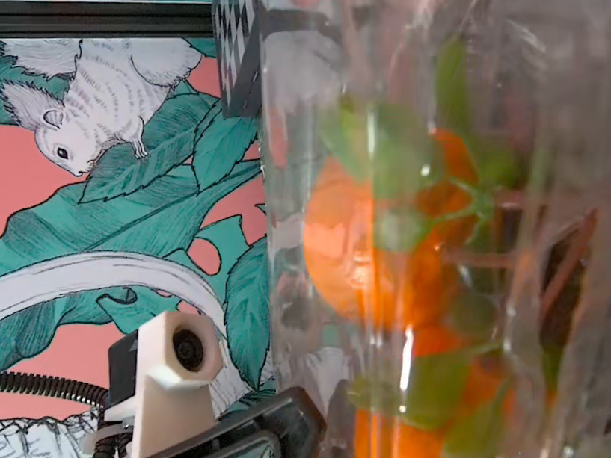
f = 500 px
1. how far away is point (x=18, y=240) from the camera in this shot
57.5cm
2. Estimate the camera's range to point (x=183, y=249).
61.4cm
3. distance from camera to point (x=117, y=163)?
61.7cm
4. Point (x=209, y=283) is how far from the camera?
61.3cm
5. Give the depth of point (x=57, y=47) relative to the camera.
62.9cm
